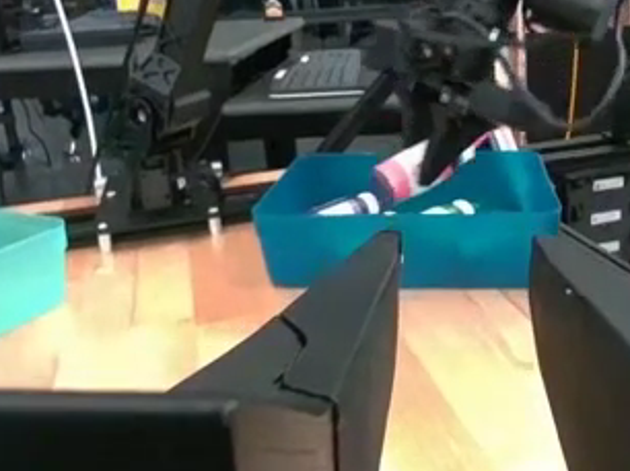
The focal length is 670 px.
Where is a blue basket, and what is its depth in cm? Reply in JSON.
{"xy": [464, 251], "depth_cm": 54.7}
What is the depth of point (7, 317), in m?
0.512
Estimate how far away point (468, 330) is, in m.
0.496
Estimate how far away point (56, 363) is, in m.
0.470
